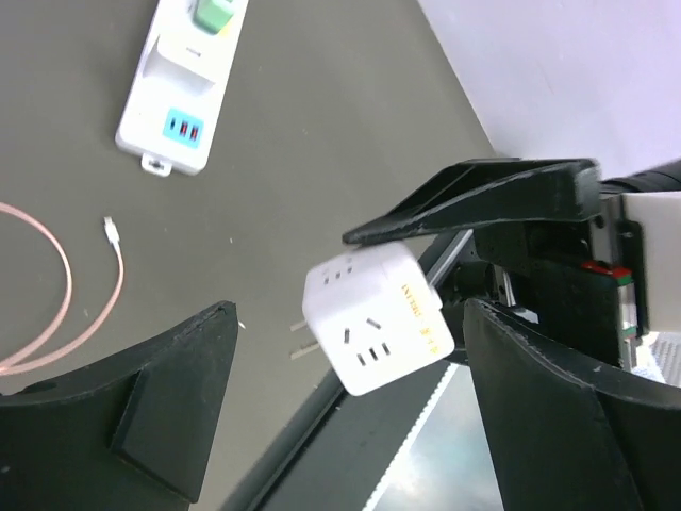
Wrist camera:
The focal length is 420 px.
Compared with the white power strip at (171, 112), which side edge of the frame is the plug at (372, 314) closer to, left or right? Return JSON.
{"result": "right"}
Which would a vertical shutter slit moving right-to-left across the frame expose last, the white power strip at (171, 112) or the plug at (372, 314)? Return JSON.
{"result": "the white power strip"}
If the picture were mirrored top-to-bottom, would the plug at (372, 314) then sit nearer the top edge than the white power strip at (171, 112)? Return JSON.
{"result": "yes"}
